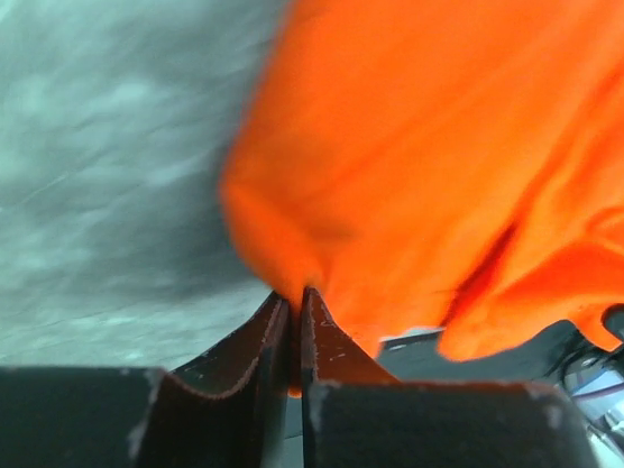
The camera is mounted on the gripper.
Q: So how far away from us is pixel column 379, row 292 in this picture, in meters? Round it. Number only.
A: 0.19
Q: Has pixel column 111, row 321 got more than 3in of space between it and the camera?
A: yes
